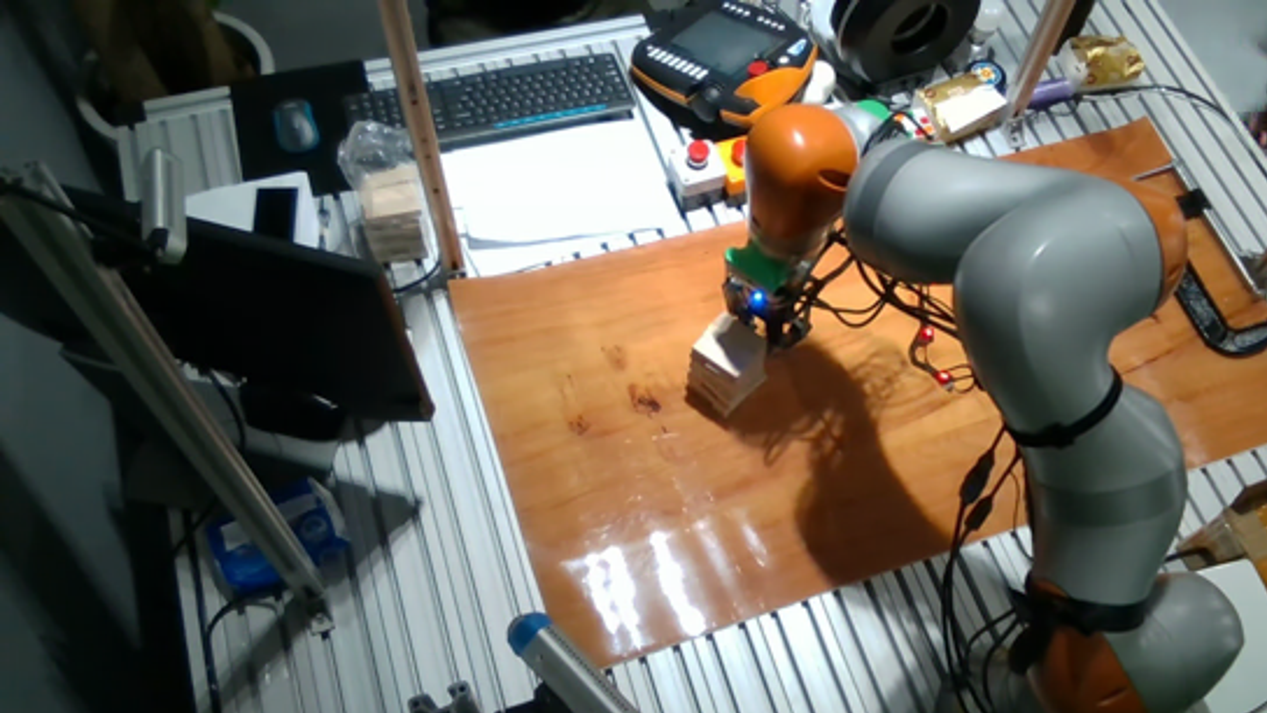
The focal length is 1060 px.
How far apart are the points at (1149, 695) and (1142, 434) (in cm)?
24.2
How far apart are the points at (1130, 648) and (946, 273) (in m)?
0.380
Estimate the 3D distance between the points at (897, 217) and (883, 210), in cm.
1.8
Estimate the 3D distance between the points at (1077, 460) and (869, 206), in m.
0.311
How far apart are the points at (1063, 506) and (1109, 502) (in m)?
0.042
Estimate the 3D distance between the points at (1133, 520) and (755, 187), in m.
0.545
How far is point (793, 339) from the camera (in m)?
1.434
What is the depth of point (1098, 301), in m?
0.839
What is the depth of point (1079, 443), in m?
0.891
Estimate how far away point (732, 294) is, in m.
1.453
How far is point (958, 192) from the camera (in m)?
0.969
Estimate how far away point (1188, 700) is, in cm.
95.9
